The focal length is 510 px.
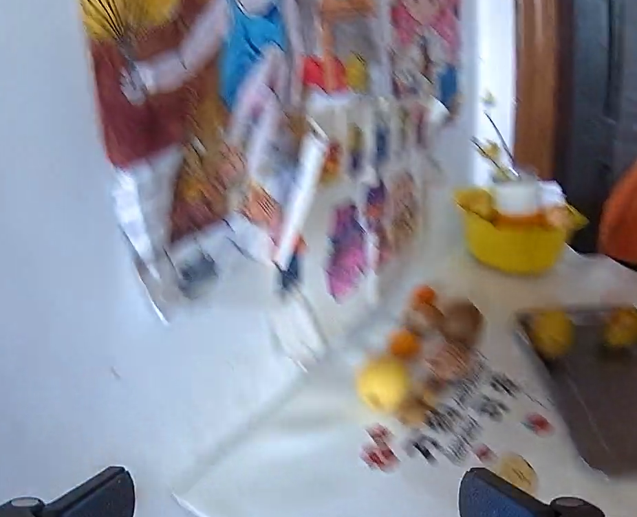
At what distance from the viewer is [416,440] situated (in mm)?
488

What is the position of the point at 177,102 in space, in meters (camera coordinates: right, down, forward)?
(-0.101, -0.117, 0.352)

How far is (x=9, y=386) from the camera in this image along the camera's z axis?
0.29 meters

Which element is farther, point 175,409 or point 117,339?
point 175,409

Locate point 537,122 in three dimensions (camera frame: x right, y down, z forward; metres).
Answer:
(0.384, -0.252, 0.824)

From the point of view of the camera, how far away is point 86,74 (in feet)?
0.95

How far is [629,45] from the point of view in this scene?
844mm

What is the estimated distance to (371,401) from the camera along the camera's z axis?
0.51 metres

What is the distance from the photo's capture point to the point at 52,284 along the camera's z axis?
306mm

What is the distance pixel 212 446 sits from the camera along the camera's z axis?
0.47m

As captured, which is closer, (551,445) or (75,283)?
(75,283)

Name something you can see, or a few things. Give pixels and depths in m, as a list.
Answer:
- yellow fruit [382, 381]: 0.509 m
- yellow bowl [515, 242]: 0.744 m
- grey metal tray [635, 407]: 0.505 m

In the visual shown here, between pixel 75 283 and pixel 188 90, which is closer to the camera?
pixel 75 283

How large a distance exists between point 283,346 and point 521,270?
450mm

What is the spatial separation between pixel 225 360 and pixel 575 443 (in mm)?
368

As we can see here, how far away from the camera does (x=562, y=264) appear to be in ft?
2.70

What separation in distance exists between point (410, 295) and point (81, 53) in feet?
1.87

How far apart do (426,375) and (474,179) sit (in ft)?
1.55
